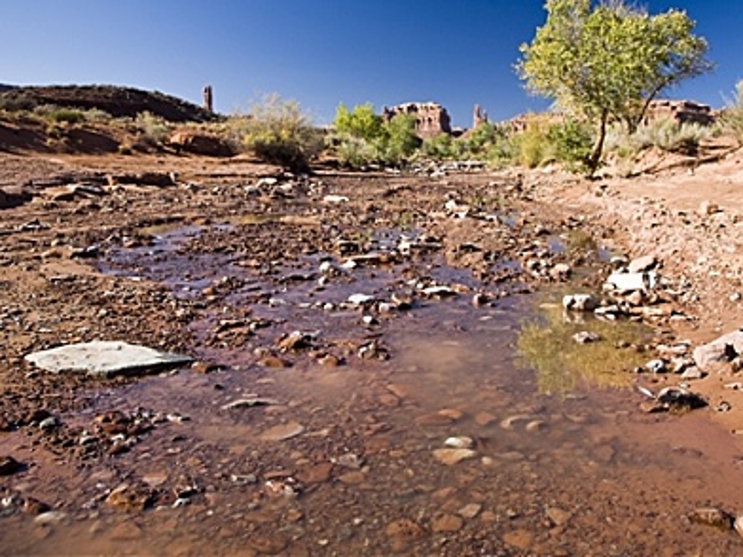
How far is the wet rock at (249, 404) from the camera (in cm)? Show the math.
Edge pixels: (221, 407), (278, 402)
True span ~ 36.9 cm
Span in pixels = sqrt((278 - 221)**2 + (407 - 402)**2) = 57 px
Focal length ~ 550 px
Distance from the camera = focal length * true span / span in pixels = 550 * 36.9 / 57 = 356.1 cm
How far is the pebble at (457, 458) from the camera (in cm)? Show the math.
Edge pixels: (432, 455), (475, 456)
True span ~ 23.6 cm
Span in pixels = sqrt((475 - 432)**2 + (456 - 455)**2) = 43 px
Distance from the camera = focal length * true span / span in pixels = 550 * 23.6 / 43 = 301.9 cm
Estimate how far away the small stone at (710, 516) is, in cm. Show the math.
Edge pixels: (688, 513), (733, 522)
True span ~ 20.9 cm
Span in pixels = sqrt((733 - 688)**2 + (522 - 513)**2) = 46 px
Distance from the camera = focal length * true span / span in pixels = 550 * 20.9 / 46 = 249.9 cm
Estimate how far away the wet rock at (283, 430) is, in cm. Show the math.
Edge pixels: (261, 437), (304, 427)
True span ~ 25.6 cm
Span in pixels = sqrt((304 - 261)**2 + (437 - 427)**2) = 44 px
Distance from the camera = focal length * true span / span in pixels = 550 * 25.6 / 44 = 320.0 cm
